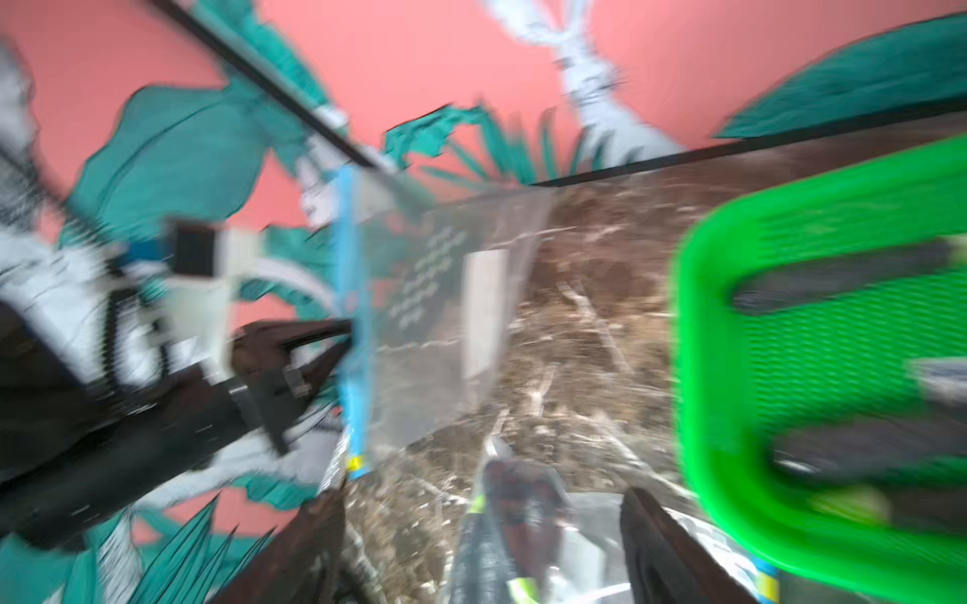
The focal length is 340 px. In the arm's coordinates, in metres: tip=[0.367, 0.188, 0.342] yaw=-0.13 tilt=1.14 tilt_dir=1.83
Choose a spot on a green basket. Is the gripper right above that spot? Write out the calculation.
Green basket: pixel (811, 363)
Where the gripper would land: (705, 521)
Offset right in the picture: about 0.117 m
Offset up in the picture: about 0.114 m
Picture right, in the arm's axes = (cos(yaw), sin(yaw)) = (cos(-0.13), sin(-0.13)) = (0.992, -0.130)
Picture up, in the arm's axes = (-sin(yaw), cos(yaw)) = (0.130, 0.992)
Move = offset right * picture right + offset up * picture up = 0.117 * (0.992, -0.130) + 0.114 * (0.130, 0.992) = (0.131, 0.098) m
New position = tip + move = (0.367, 0.188) + (0.131, 0.098) = (0.498, 0.286) m
Length of the move = sqrt(0.131^2 + 0.098^2) = 0.164 m
Lined up (within 0.02 m)? 0.164 >= 0.02, so no
